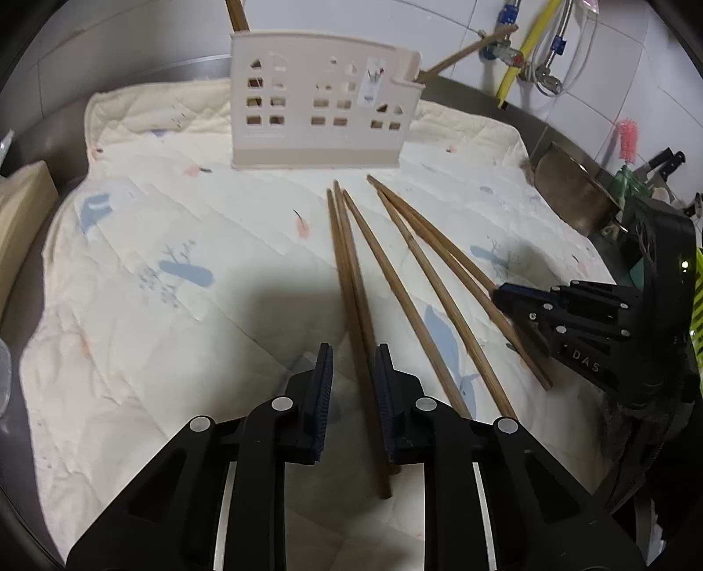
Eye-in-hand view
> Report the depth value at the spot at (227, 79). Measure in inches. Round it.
Roughly 9in.
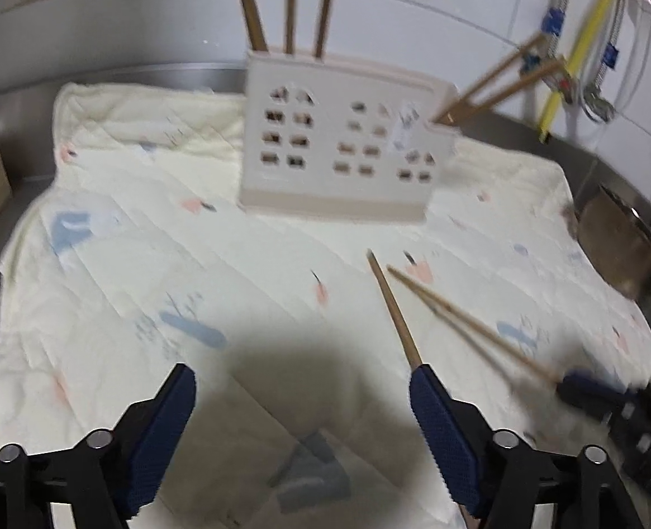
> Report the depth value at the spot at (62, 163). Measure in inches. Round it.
Roughly 11in.
